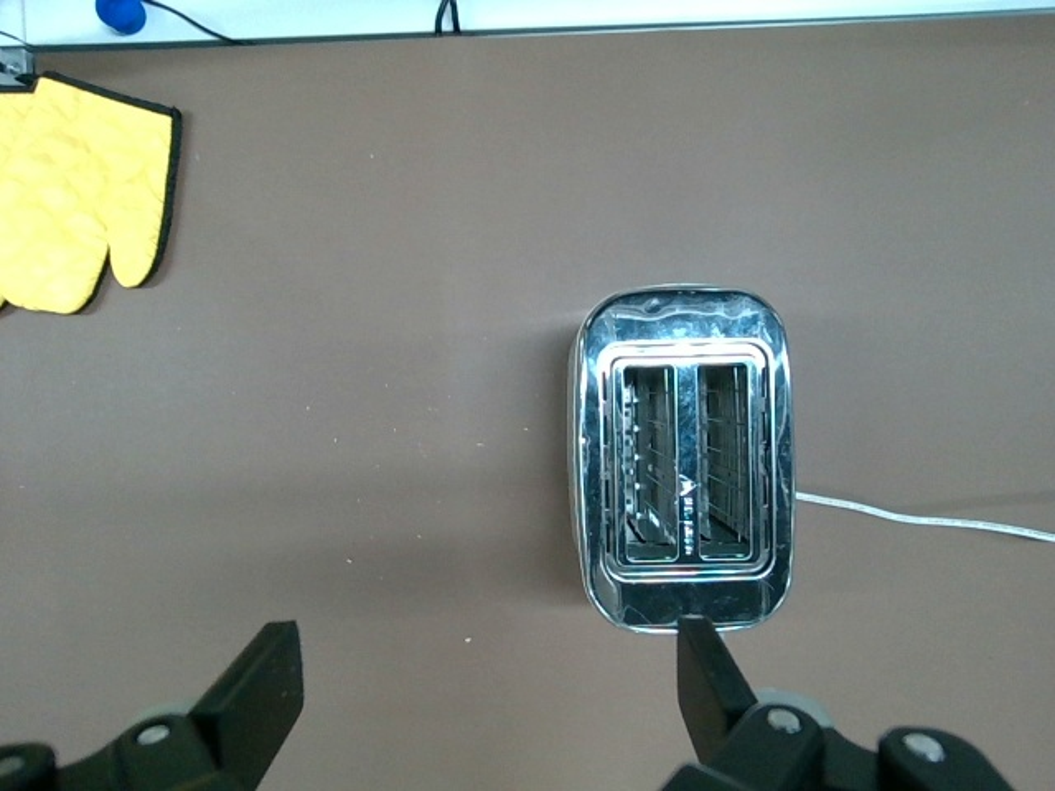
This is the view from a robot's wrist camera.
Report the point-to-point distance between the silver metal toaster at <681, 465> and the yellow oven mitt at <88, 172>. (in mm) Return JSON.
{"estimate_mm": 619}

